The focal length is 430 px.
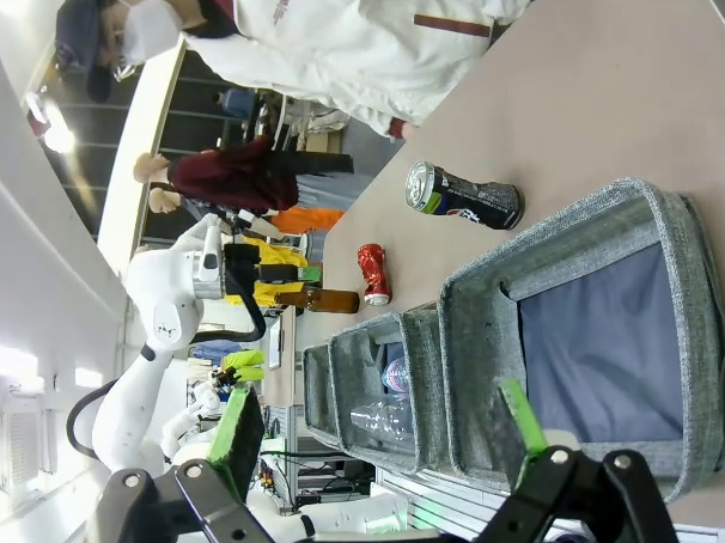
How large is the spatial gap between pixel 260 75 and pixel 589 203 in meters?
0.718

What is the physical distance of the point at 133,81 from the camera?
5.075m

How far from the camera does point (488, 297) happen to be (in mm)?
490

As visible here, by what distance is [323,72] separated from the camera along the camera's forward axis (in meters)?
0.795

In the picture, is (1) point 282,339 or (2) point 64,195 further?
(2) point 64,195

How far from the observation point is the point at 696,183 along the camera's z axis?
0.270 metres

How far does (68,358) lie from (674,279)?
414.3cm

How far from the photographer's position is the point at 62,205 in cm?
303.9

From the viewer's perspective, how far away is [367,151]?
3467 mm

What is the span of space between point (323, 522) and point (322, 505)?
5.8cm

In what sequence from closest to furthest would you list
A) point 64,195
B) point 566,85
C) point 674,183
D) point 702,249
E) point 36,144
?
point 702,249 → point 674,183 → point 566,85 → point 36,144 → point 64,195

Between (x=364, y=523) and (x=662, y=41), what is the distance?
1071 millimetres

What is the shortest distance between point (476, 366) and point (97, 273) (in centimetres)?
464.8

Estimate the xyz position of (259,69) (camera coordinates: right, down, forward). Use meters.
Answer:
(-0.204, -0.399, 0.786)

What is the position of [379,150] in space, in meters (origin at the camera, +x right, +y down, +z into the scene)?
(0.130, -0.916, 3.210)

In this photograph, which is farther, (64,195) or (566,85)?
(64,195)

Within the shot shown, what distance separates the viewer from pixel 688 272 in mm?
225

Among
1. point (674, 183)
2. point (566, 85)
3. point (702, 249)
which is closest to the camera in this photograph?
point (702, 249)

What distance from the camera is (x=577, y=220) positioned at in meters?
0.308

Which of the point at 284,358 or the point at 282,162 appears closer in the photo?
the point at 282,162

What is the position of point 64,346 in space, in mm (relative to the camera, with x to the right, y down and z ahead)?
(-2581, 630, 3118)

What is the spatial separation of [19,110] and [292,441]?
8.872 ft

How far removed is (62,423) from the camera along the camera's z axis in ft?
9.513
